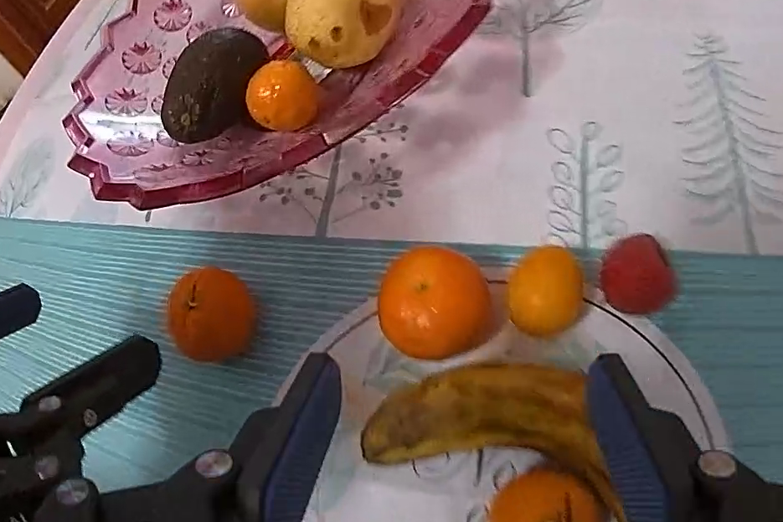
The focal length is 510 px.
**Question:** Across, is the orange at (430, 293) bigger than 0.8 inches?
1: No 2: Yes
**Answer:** 2

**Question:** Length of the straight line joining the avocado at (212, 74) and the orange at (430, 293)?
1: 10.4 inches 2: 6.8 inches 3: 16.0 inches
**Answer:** 2

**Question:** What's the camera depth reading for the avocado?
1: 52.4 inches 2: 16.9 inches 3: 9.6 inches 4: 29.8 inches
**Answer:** 3

